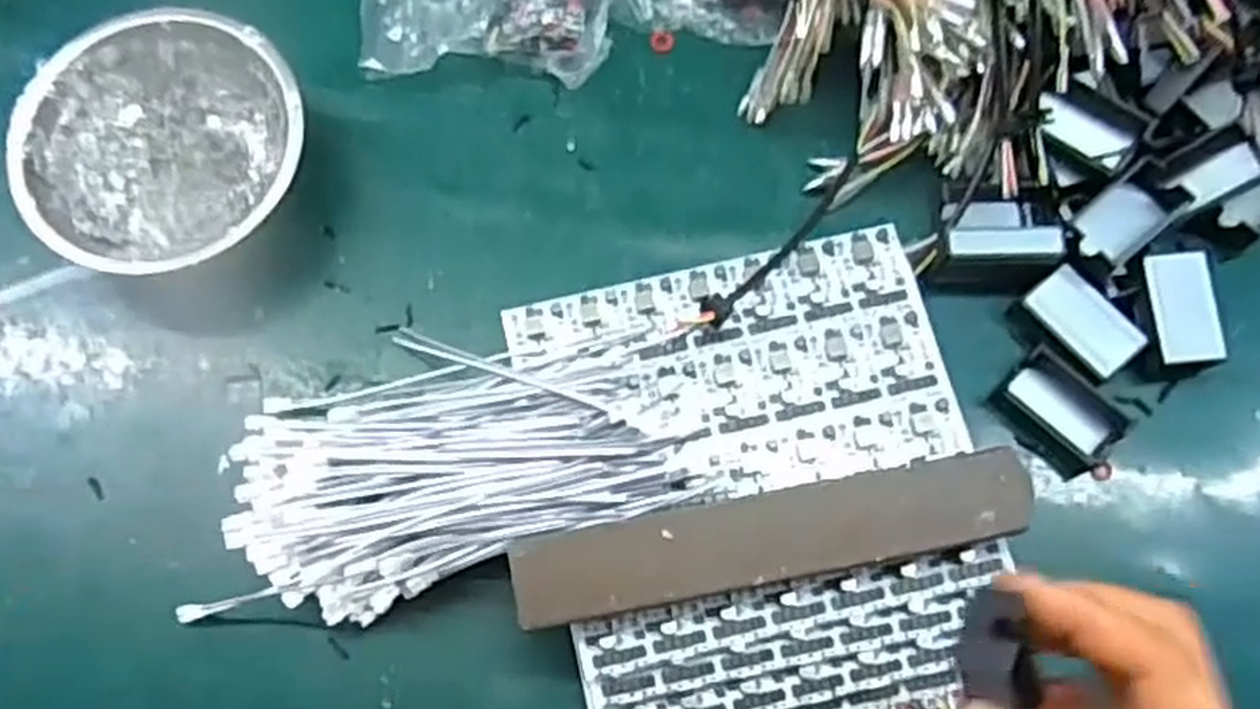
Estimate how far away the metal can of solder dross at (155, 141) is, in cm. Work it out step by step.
Edges: (5, 137), (305, 137)
True size ≈ 13.7 cm
Apparent size = 305 - 5 = 300 px
Focal length ≈ 970 px
Depth = focal length · true size / apparent size = 970 · 13.7 / 300 = 44.3 cm
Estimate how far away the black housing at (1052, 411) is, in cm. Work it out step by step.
Edges: (1003, 380), (1109, 474)
True size ≈ 6.3 cm
Apparent size = √((1109 - 1003)² + (474 - 380)²) = 142 px
Depth = focal length · true size / apparent size = 970 · 6.3 / 142 = 43.0 cm
